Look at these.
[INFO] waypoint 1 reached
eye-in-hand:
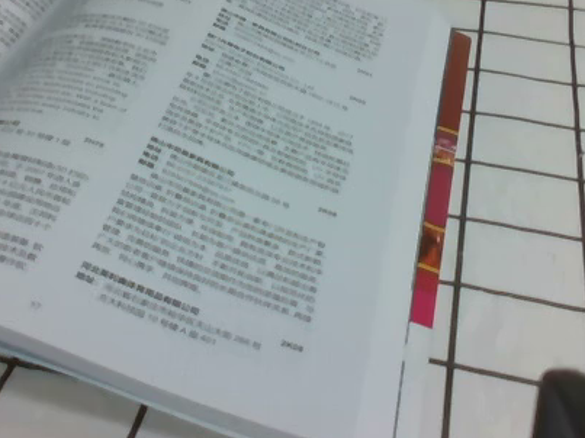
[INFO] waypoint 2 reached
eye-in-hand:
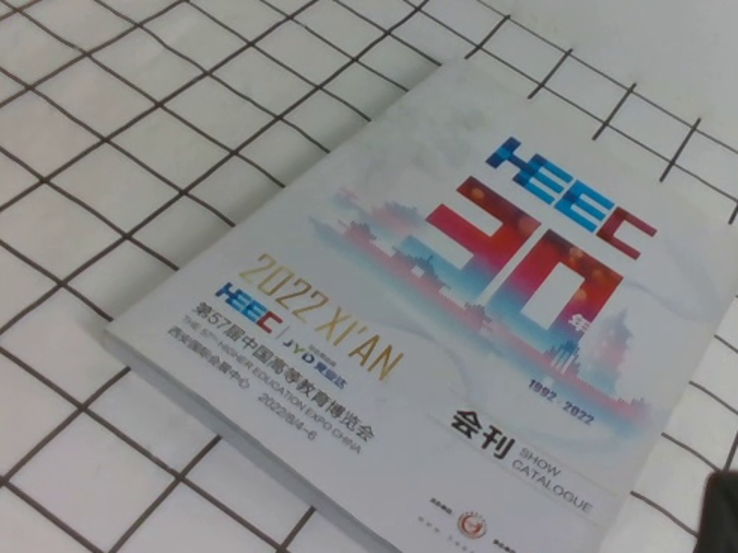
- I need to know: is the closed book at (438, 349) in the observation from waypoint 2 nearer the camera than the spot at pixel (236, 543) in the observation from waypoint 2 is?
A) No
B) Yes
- A)
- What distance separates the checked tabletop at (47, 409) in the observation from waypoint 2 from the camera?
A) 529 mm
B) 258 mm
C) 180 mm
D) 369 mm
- D)
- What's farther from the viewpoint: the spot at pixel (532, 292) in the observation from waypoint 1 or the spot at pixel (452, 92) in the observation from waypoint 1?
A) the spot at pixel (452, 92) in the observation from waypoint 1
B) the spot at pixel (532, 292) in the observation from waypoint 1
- A)
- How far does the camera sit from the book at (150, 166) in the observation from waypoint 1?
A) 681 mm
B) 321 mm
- B)
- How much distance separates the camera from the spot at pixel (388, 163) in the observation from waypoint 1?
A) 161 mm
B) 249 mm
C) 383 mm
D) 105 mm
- C)
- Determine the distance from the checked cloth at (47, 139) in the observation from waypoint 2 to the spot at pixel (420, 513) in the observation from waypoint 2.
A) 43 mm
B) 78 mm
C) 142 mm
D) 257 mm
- D)
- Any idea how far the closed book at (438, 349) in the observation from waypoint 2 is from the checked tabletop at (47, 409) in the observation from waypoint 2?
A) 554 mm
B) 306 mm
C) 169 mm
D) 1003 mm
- C)
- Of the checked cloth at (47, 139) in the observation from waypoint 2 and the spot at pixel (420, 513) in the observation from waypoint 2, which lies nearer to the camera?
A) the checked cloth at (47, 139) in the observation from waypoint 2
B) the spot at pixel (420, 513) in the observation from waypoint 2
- B)
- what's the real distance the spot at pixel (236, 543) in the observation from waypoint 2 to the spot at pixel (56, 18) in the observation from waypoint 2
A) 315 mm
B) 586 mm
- A)
